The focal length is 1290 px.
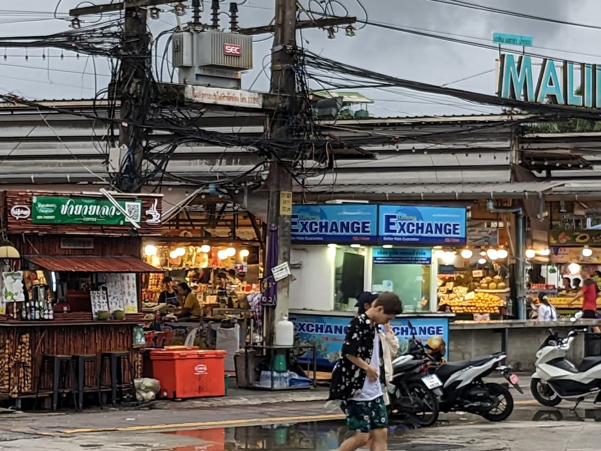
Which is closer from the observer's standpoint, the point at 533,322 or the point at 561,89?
the point at 533,322

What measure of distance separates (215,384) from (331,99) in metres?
6.17

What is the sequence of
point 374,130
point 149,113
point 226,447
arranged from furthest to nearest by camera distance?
point 374,130, point 149,113, point 226,447

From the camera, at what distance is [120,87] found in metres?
20.5

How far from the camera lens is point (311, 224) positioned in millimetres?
23262

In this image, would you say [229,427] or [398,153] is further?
[398,153]

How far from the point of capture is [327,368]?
23069mm

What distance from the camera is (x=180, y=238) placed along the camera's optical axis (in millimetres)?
28432

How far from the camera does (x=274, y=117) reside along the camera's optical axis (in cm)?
2243

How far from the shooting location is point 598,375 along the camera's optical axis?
1942 cm

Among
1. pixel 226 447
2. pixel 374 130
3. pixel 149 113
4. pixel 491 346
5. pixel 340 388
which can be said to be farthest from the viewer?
pixel 374 130

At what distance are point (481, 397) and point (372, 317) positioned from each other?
23.9 feet

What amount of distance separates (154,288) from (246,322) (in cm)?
571

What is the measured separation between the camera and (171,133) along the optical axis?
22122 mm

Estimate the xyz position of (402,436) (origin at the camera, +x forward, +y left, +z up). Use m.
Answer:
(16.22, -1.26, -2.61)

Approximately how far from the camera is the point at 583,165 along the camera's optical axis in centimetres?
3113

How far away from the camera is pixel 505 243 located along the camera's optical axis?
30.6 metres

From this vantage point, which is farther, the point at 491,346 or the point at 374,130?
the point at 374,130

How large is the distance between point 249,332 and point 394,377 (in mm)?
6606

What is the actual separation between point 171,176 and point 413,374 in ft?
23.3

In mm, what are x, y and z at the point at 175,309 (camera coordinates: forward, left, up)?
(27551, 2672, -1801)

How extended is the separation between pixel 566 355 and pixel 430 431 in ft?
22.4

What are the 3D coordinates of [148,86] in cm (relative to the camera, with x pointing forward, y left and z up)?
(2051, 243, 223)
